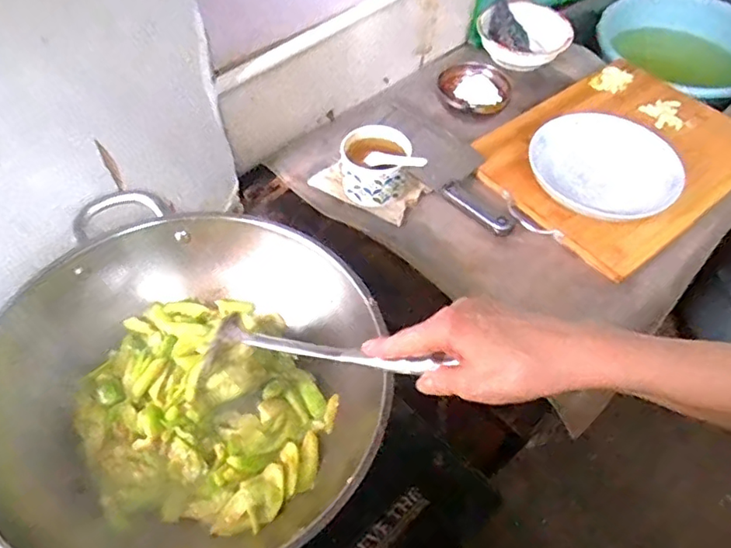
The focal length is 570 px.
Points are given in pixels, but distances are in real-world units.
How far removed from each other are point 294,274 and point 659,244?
1.517 ft

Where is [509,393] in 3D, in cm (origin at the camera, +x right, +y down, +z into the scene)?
(8.7, 7.2, 34.6)

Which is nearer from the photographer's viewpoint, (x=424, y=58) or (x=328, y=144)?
(x=328, y=144)

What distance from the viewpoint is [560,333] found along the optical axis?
0.349 m

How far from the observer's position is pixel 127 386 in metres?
0.554

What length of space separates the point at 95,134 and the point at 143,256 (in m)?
0.134

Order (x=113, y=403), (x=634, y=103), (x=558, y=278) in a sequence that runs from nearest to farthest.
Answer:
(x=113, y=403), (x=558, y=278), (x=634, y=103)

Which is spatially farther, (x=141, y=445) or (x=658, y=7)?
(x=658, y=7)

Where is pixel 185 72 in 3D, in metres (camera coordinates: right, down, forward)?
(-0.193, -0.217, 0.615)

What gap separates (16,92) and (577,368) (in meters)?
0.529

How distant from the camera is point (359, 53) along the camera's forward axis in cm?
83.0

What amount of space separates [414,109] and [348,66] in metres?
0.117

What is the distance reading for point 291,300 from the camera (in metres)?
0.599

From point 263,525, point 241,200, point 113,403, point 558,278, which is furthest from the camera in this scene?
point 241,200

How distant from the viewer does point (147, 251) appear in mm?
592

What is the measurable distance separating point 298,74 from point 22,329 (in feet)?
1.540

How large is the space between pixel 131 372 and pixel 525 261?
0.458 m

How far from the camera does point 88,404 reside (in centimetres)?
53.4

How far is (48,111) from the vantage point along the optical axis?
548 mm

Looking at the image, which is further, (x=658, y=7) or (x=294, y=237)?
(x=658, y=7)

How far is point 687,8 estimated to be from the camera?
114.5 cm

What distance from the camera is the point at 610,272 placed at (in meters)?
0.694

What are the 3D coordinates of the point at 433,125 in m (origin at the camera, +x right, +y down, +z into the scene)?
(0.100, -0.217, 0.834)
